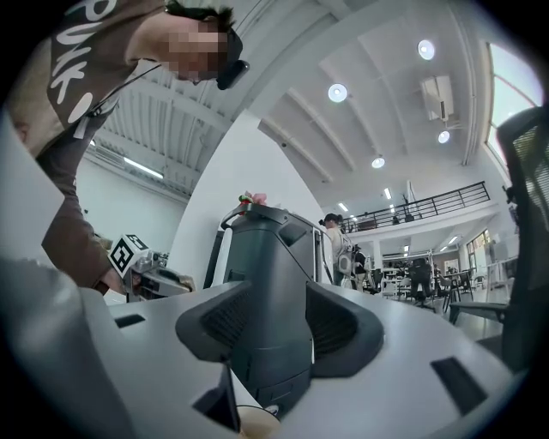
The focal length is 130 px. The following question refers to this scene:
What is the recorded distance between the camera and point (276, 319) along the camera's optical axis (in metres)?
0.406

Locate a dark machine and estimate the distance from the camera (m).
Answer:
(275, 291), 0.445 m

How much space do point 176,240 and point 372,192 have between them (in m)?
7.959

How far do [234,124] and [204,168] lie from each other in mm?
2035

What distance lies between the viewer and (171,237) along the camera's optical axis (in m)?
3.381

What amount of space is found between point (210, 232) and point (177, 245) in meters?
0.222

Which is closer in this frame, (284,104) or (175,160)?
(175,160)

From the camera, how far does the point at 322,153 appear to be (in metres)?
5.544

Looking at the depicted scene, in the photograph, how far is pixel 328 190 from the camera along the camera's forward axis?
7.422m

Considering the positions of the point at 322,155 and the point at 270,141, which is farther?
the point at 322,155

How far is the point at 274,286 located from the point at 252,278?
0.281 ft

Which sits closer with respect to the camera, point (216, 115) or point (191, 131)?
point (216, 115)

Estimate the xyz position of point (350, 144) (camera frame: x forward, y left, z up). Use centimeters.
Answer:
(484.0, -333.4, 331.1)

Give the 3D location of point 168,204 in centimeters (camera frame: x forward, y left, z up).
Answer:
(350.2, 344.8, 46.8)

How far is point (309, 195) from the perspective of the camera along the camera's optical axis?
3.311 metres

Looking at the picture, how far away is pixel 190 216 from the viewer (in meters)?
0.730

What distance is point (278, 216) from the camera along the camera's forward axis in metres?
0.567

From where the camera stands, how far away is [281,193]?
2382 millimetres
